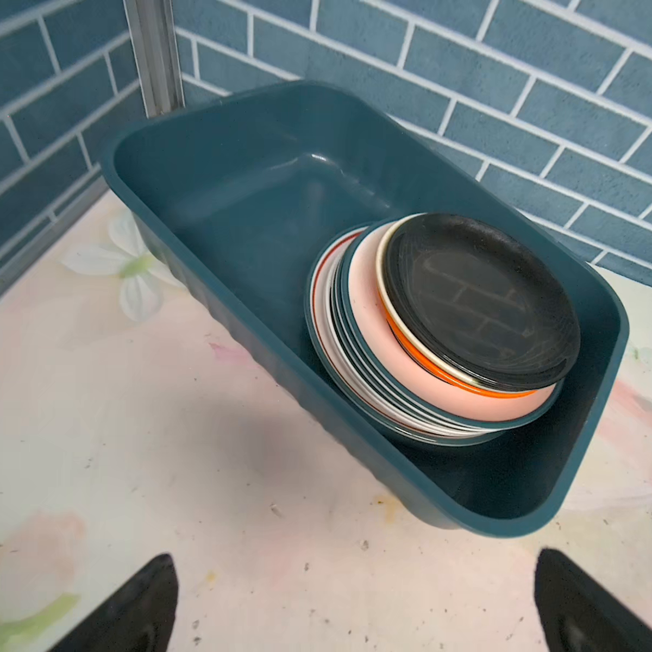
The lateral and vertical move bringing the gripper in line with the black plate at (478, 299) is 4 inches right and 0 inches up.
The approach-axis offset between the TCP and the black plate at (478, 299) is 8 inches.
